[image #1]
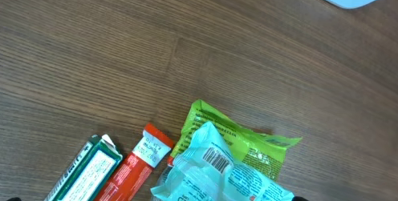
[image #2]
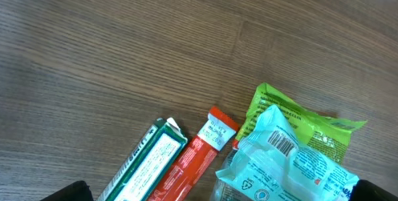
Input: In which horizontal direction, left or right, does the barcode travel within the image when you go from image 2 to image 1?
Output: left
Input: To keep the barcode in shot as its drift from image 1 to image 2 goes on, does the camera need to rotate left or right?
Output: right
